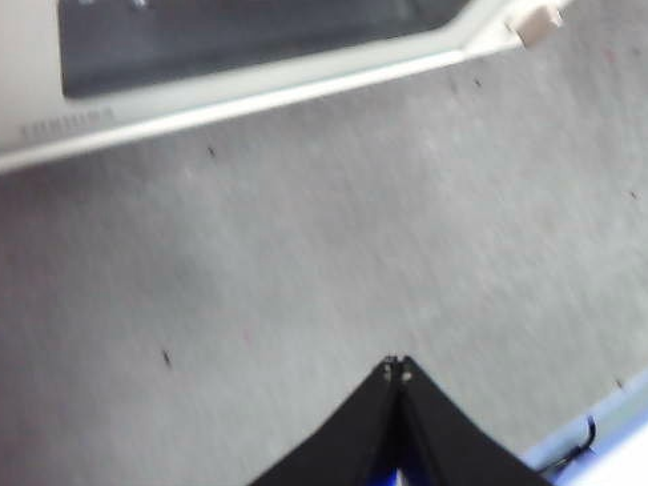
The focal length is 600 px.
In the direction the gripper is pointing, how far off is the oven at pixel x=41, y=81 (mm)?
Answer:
140 mm.
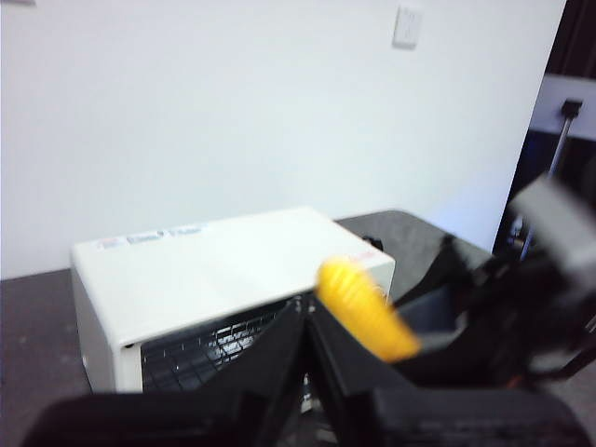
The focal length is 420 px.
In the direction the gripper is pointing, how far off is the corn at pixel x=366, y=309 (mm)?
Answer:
120 mm.
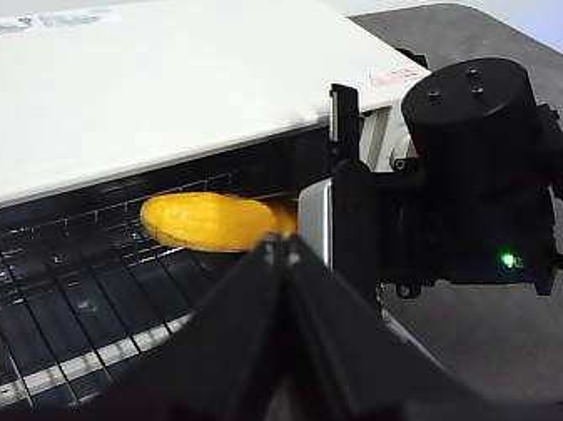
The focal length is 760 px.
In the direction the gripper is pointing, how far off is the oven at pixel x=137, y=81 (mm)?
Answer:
358 mm.
